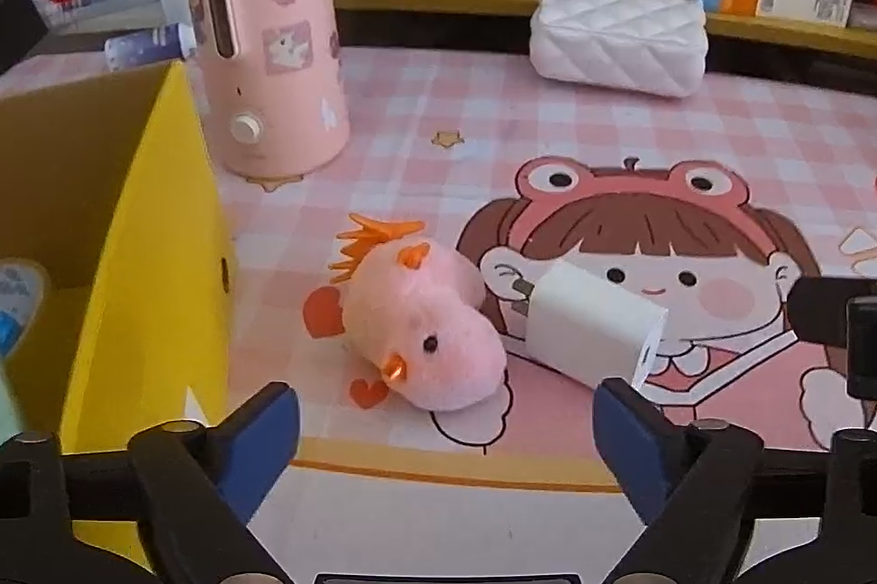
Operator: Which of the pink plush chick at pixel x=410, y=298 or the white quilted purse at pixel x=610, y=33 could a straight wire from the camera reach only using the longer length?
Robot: The white quilted purse.
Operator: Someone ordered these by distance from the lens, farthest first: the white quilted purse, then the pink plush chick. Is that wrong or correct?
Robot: Correct.
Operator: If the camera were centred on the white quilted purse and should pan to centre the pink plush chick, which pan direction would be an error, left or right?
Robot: Right.
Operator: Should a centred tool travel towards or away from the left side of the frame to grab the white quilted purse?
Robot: Away from.
